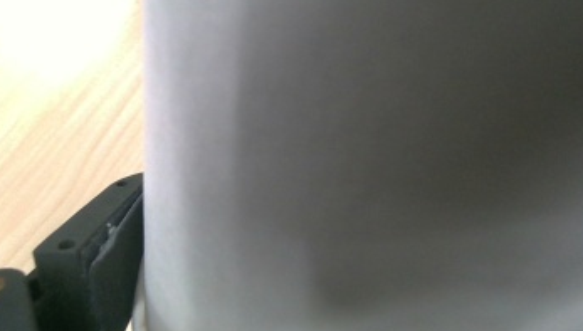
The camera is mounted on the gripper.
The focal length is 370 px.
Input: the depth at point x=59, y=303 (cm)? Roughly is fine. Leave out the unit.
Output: 6
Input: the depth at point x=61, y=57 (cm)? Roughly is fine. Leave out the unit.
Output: 27
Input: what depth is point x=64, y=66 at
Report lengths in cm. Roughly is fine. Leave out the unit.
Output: 27
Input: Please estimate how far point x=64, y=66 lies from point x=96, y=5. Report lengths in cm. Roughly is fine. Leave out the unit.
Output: 6
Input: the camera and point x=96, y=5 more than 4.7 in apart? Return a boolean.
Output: True
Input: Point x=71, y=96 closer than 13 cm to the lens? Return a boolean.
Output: False
